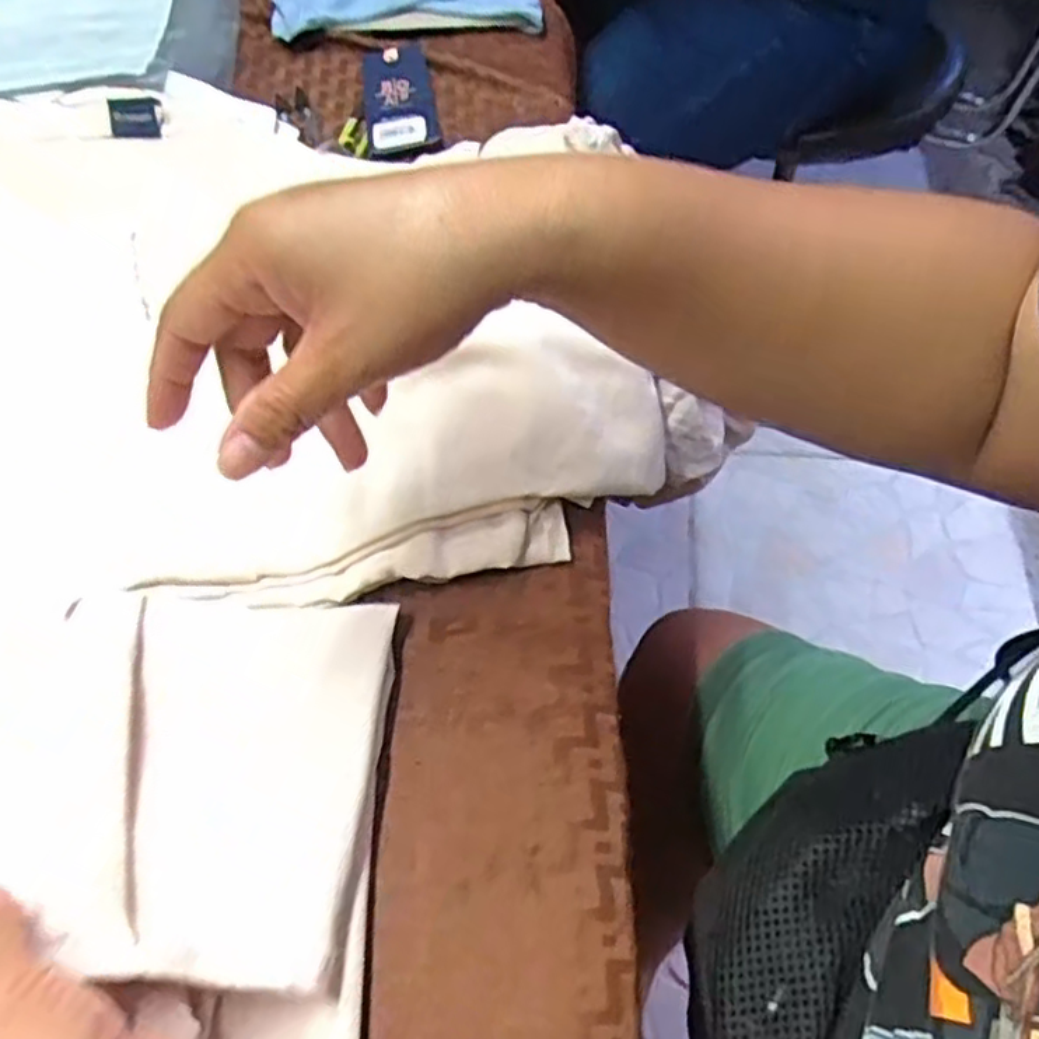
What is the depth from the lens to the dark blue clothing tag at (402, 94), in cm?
60.1
